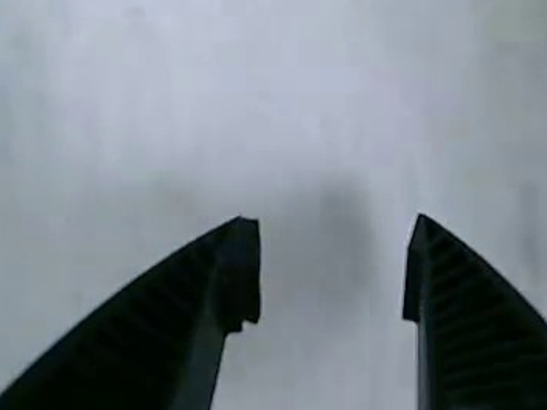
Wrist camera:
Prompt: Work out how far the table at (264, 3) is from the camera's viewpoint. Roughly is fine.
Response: 14 centimetres

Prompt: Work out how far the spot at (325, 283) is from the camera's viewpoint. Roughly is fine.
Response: 14 centimetres

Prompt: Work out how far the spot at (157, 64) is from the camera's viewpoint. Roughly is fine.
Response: 15 centimetres

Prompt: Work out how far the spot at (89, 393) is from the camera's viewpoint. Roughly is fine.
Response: 9 centimetres

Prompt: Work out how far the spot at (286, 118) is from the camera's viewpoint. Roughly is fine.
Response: 14 centimetres

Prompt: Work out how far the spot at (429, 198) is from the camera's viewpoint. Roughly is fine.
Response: 14 centimetres

